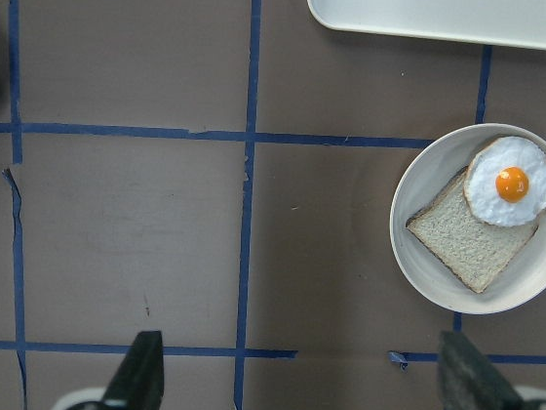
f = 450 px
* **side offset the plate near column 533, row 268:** right by 0.280 m
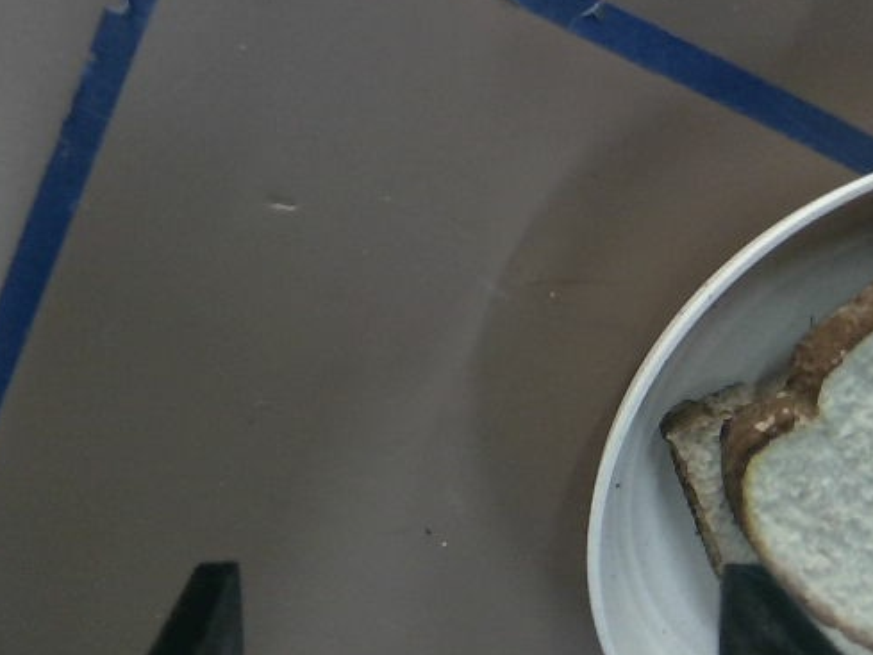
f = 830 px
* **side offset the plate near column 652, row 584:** right by 0.057 m
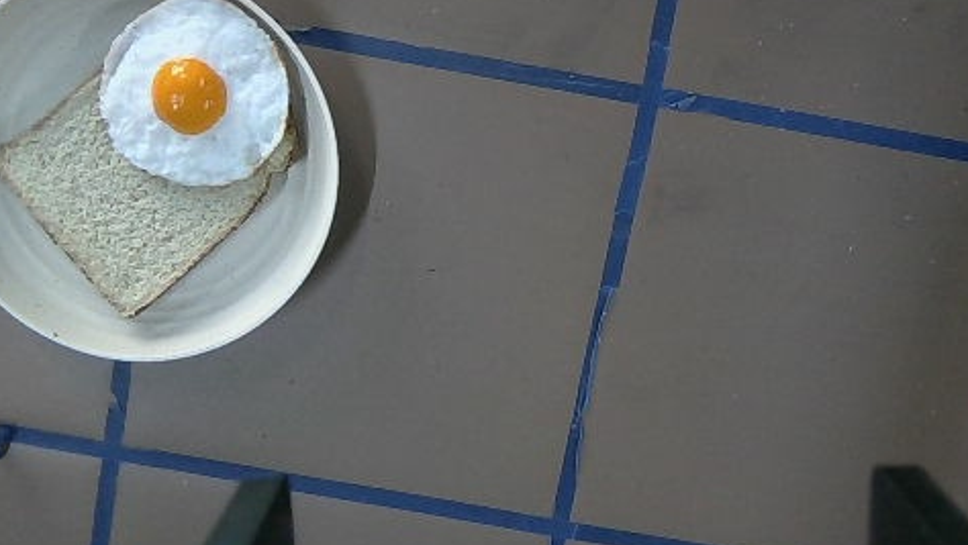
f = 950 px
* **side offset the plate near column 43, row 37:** left by 0.242 m
